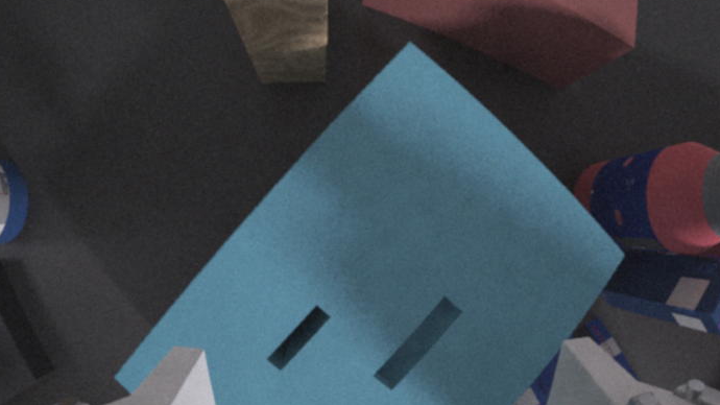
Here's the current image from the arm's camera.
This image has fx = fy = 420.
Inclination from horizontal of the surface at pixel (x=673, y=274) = 90 deg
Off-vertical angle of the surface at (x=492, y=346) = 90 deg
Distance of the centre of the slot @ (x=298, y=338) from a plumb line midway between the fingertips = 25mm
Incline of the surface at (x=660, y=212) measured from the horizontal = 88 deg
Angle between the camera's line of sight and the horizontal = 85 deg
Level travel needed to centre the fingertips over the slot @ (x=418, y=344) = 14mm
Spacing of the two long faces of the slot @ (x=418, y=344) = 8mm
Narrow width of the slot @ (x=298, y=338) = 6mm
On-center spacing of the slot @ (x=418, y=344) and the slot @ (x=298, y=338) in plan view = 37mm
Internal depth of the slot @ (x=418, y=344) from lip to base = 8mm
